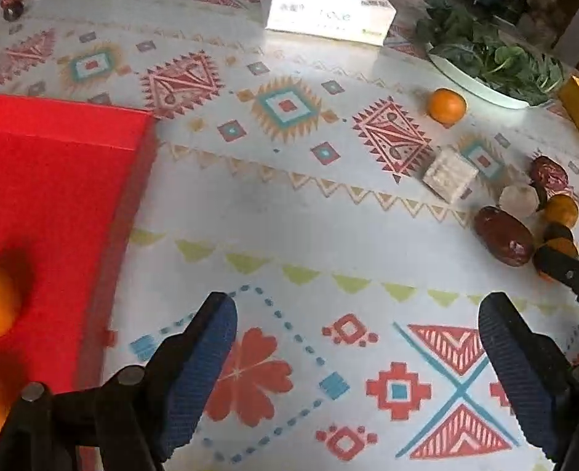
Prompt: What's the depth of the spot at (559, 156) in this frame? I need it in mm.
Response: 344 mm

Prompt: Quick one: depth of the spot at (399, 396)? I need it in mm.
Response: 180 mm

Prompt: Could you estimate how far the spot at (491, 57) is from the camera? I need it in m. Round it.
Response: 0.35 m

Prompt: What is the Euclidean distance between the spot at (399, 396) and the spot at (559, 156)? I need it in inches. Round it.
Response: 14 in

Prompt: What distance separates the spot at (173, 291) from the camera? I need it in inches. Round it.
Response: 8 in

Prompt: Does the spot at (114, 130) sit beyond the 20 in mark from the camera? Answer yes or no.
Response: No

